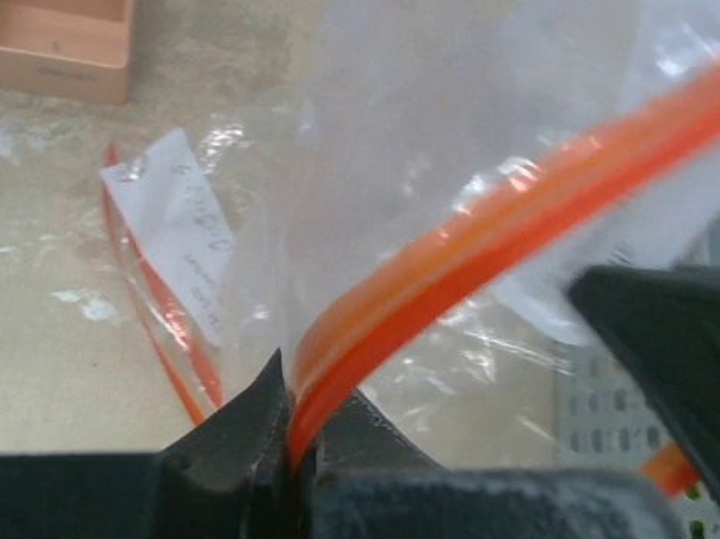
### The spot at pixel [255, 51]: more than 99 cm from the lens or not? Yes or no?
no

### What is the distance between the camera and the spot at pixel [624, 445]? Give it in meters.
The spot at pixel [624, 445] sits 0.334 m from the camera.

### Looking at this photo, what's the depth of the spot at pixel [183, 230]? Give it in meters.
The spot at pixel [183, 230] lies at roughly 0.336 m from the camera.

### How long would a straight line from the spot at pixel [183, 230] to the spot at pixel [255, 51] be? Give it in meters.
The direct distance between the spot at pixel [183, 230] and the spot at pixel [255, 51] works out to 0.154 m.

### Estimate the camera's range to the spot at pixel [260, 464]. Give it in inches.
The distance between the lens and the spot at pixel [260, 464] is 2.9 in.

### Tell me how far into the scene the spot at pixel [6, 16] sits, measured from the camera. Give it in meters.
The range from the camera to the spot at pixel [6, 16] is 0.355 m.

